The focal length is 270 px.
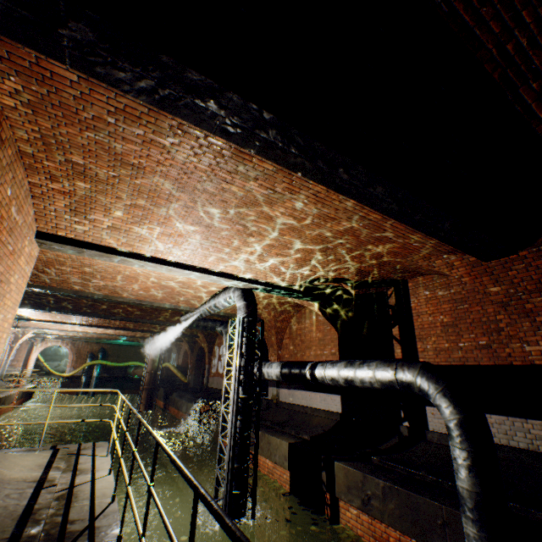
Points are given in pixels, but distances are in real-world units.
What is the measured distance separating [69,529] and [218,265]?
5138 millimetres

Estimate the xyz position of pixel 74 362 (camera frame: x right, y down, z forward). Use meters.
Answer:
(-23.51, 10.92, 32.50)

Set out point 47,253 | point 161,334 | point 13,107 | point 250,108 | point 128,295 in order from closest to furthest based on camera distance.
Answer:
point 250,108 → point 13,107 → point 47,253 → point 128,295 → point 161,334

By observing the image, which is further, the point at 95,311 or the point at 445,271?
the point at 95,311

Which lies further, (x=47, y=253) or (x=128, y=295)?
(x=128, y=295)

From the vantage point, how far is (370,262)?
23.6ft

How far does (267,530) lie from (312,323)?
692 cm

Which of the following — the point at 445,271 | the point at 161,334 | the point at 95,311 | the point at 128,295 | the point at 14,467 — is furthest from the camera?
the point at 161,334

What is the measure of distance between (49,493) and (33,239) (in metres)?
4.41

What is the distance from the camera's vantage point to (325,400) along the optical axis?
10.2 metres

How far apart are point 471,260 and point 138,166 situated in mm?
6728

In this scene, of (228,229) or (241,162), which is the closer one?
(241,162)

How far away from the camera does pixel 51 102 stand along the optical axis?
2.98m

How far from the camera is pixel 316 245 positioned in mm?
6355

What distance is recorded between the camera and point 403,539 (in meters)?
4.91

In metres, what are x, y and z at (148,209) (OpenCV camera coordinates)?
(-2.33, -1.17, 5.15)

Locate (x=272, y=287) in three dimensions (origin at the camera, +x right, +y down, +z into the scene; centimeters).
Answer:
(4, 50, 813)

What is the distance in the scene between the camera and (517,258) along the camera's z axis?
5367mm

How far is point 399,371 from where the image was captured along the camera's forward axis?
5.20m

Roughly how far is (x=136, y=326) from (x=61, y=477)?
15.0 meters

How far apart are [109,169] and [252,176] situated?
7.34 feet

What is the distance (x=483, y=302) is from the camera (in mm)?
6539

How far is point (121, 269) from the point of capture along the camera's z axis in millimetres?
8484
